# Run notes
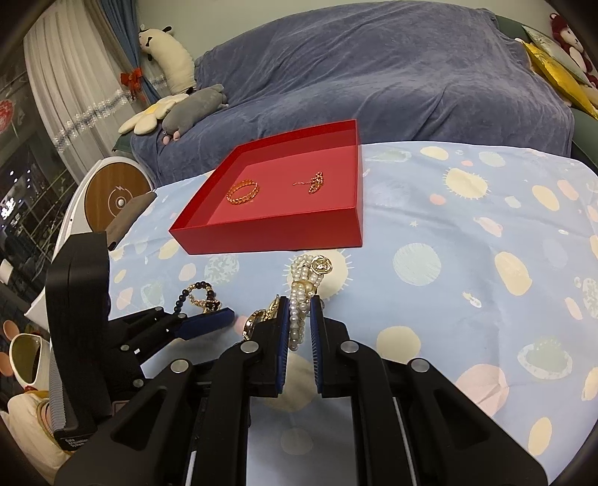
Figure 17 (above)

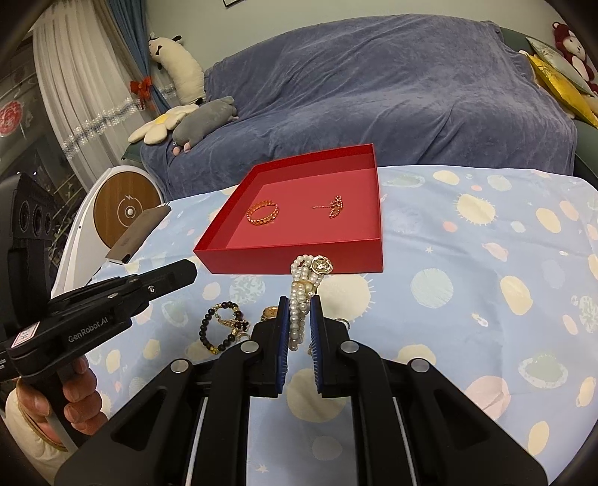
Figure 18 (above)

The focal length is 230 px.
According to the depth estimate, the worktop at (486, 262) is 19 cm from the camera.
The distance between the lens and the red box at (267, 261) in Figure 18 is 27 cm.
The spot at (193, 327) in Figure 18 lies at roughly 26 cm from the camera.
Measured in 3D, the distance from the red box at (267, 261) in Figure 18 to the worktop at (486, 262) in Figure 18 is 26 cm.
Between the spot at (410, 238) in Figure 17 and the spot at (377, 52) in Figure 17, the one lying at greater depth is the spot at (377, 52) in Figure 17.
